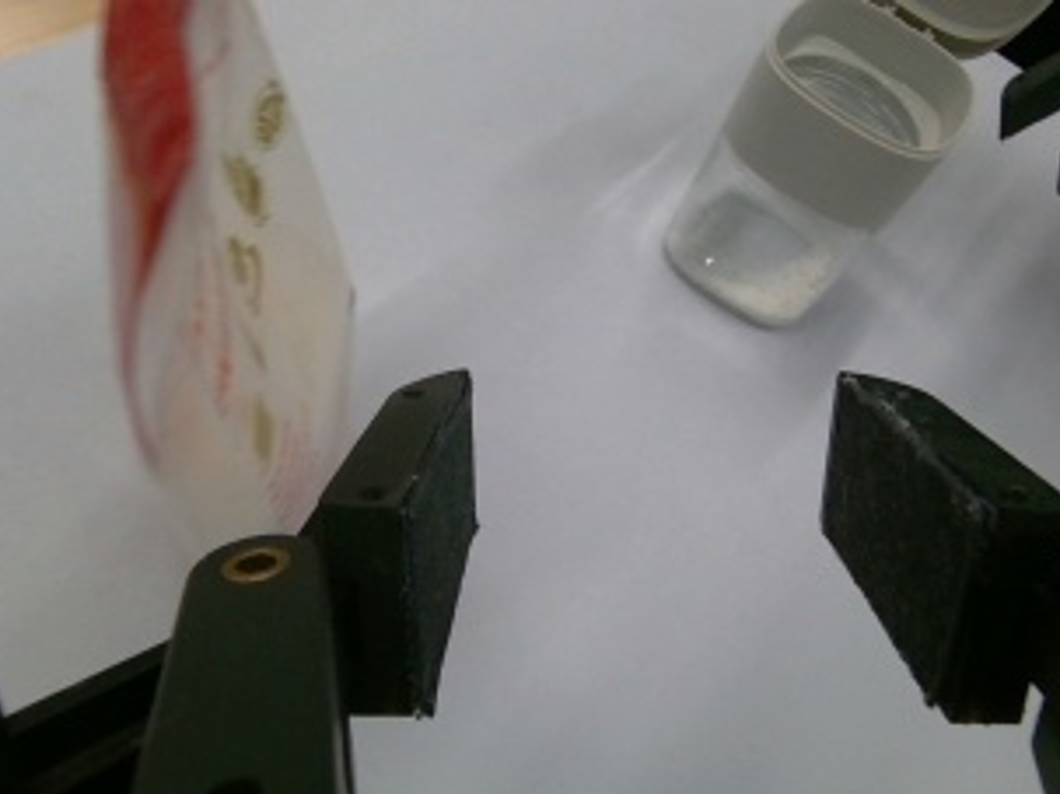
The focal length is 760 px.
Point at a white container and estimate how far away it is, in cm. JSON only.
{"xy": [848, 82], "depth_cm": 29.5}
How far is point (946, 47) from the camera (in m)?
0.288
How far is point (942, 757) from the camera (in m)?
0.261
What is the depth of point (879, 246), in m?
0.374
